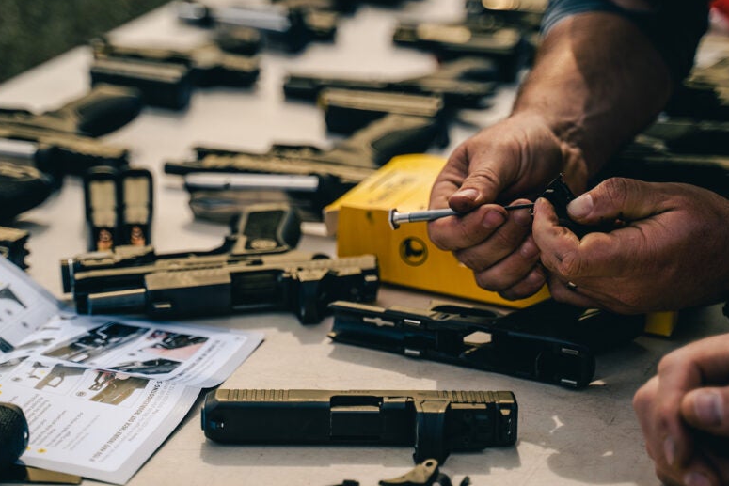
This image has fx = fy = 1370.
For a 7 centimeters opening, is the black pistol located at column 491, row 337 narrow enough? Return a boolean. true
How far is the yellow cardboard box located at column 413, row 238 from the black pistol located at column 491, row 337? 12.1 centimeters
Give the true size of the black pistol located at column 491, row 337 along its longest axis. 17.9 centimeters
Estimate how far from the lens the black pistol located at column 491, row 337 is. 80.0 centimeters
